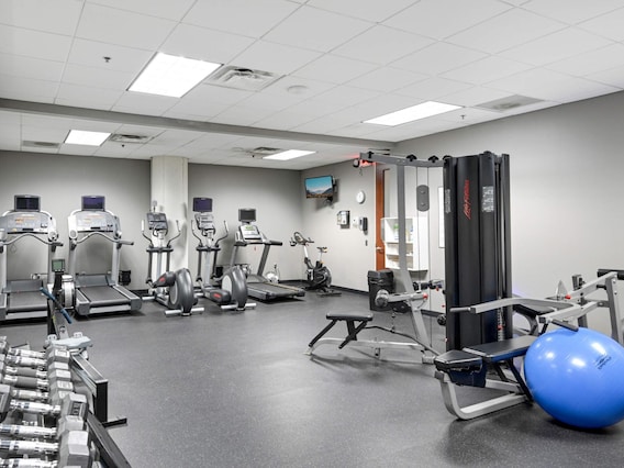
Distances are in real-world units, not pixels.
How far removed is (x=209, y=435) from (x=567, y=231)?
4528mm

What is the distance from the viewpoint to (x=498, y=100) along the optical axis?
521 cm

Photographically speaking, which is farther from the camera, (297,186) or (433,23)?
(297,186)

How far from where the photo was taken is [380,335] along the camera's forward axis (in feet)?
18.8

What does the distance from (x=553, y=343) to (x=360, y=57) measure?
264cm

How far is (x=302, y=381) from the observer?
4.02 m

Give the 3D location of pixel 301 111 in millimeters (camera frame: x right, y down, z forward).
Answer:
(-130, -1497, 5577)

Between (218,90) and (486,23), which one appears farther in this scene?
(218,90)

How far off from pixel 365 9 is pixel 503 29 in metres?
1.08

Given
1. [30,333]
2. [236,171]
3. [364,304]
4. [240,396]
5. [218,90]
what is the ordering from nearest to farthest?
[240,396]
[218,90]
[30,333]
[364,304]
[236,171]

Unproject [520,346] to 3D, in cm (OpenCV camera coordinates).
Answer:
(153, 83, 340)

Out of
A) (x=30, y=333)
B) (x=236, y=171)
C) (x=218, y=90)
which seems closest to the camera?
(x=218, y=90)

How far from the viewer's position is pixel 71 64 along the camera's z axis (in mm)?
3870

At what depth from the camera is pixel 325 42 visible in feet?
11.5

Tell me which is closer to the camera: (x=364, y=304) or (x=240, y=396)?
(x=240, y=396)

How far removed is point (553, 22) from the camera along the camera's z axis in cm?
322

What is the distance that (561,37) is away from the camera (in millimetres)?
3487

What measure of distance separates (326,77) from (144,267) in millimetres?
6271

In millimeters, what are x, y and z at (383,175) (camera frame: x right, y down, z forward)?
(1285, -1052, 8225)

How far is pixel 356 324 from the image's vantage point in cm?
648

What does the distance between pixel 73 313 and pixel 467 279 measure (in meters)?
5.63

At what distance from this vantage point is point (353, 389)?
3845 millimetres

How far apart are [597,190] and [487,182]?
168 cm
